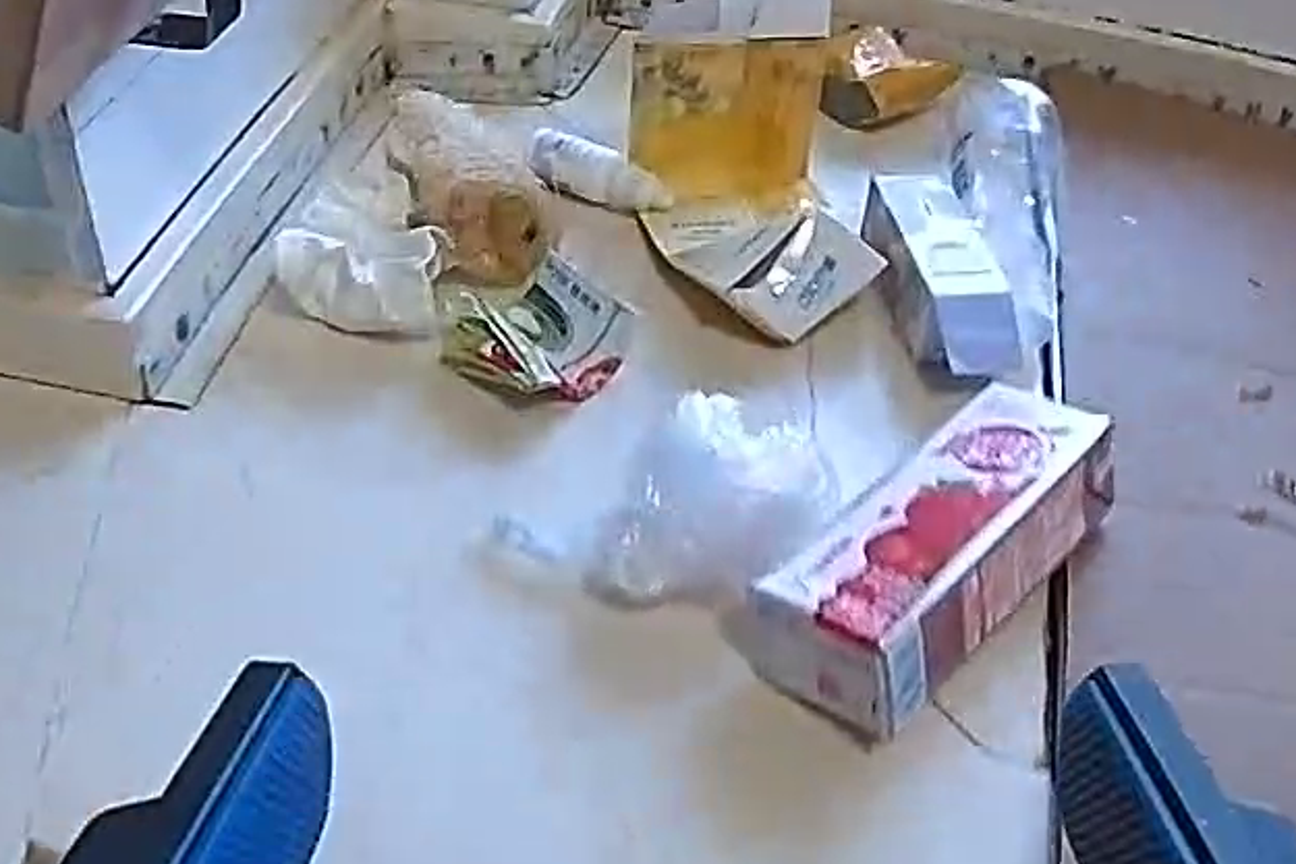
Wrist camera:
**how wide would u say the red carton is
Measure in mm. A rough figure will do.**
about 58 millimeters

